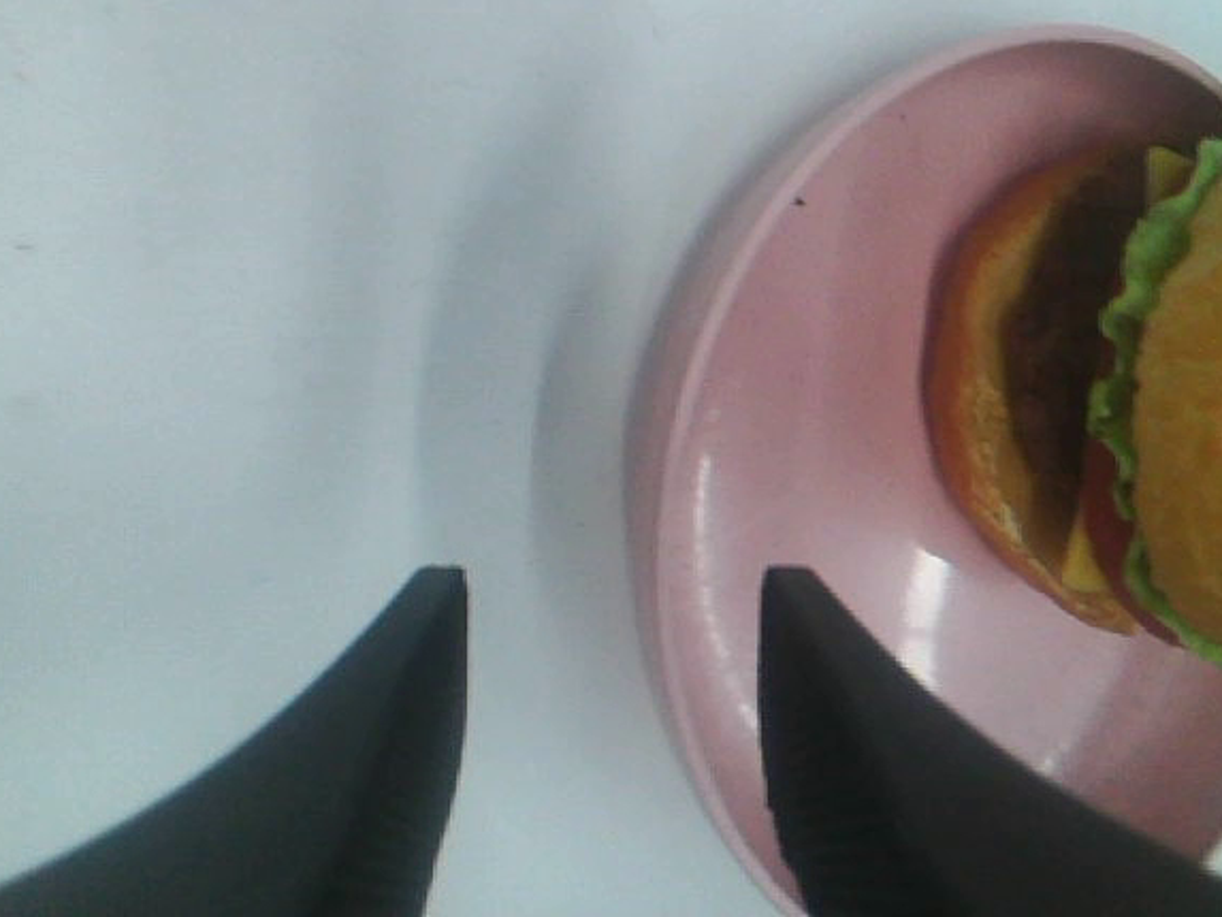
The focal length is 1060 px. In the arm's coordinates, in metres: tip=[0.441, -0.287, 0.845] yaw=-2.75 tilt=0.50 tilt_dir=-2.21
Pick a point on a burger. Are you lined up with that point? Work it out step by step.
Burger: pixel (1184, 395)
Going straight down, the gripper lands at: (408, 481)
Gap right in the picture ≈ 0.113 m
Gap up in the picture ≈ 0.019 m
Picture right, in the arm's axes = (cos(yaw), sin(yaw)) = (cos(-2.75), sin(-2.75)) = (-0.924, -0.382)
Picture up, in the arm's axes = (-sin(yaw), cos(yaw)) = (0.382, -0.924)
Move = gap right × picture right + gap up × picture up = 0.113 × (-0.924, -0.382) + 0.019 × (0.382, -0.924) = (-0.097, -0.061) m
Target = tip + move = (0.441, -0.287) + (-0.097, -0.061) = (0.344, -0.348) m
Length of the move = √((-0.097)² + (-0.061)²) = 0.115 m
Lined up (within 0.02 m)? 0.115 ≥ 0.02, so no
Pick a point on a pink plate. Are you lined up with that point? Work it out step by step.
Pink plate: pixel (790, 427)
Going straight down, the gripper lands at: (408, 481)
Gap right in the picture ≈ 0.082 m
Gap up in the picture ≈ 0.005 m
Picture right, in the arm's axes = (cos(yaw), sin(yaw)) = (cos(-2.75), sin(-2.75)) = (-0.924, -0.382)
Picture up, in the arm's axes = (-sin(yaw), cos(yaw)) = (0.382, -0.924)
Move = gap right × picture right + gap up × picture up = 0.082 × (-0.924, -0.382) + 0.005 × (0.382, -0.924) = (-0.074, -0.036) m
Target = tip + move = (0.441, -0.287) + (-0.074, -0.036) = (0.367, -0.323) m
Length of the move = √((-0.074)² + (-0.036)²) = 0.082 m
Lined up (within 0.02 m)? 0.082 ≥ 0.02, so no
